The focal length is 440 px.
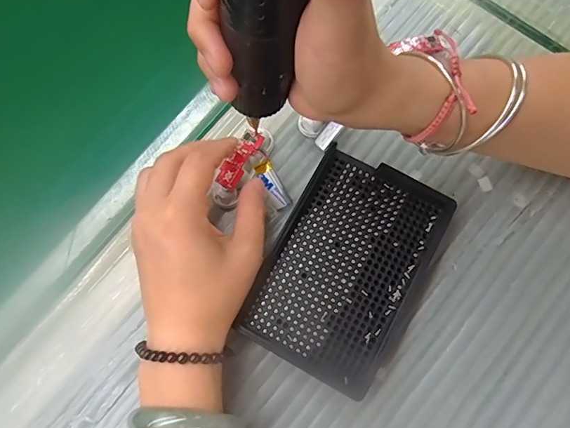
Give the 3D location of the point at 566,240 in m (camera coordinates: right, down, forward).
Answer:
(0.193, 0.018, 0.302)

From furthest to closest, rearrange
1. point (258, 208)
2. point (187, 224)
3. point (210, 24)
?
point (258, 208), point (187, 224), point (210, 24)

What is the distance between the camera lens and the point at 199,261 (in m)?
0.235

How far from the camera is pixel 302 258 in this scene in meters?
0.285

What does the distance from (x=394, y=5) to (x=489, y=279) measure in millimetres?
221

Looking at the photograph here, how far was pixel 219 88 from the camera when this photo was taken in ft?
0.667

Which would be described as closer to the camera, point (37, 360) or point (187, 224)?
point (187, 224)

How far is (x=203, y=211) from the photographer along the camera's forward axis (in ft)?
0.792

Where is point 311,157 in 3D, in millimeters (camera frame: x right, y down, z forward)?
(19, -41, 315)

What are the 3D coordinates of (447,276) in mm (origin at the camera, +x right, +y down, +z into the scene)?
(109, 42, 296)

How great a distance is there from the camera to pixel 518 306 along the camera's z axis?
289mm

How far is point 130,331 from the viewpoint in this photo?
292 millimetres

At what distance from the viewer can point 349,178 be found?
296 mm

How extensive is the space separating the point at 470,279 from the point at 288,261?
0.404 ft

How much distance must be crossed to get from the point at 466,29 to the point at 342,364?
0.268 m

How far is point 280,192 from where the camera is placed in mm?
296

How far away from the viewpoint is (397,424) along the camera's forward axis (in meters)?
0.276

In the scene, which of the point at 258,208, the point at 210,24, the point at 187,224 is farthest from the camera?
the point at 258,208

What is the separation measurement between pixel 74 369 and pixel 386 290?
0.687ft

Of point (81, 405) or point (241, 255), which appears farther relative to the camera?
point (81, 405)

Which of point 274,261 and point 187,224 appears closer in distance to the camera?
point 187,224

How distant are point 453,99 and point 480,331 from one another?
0.156m

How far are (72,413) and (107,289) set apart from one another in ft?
0.261
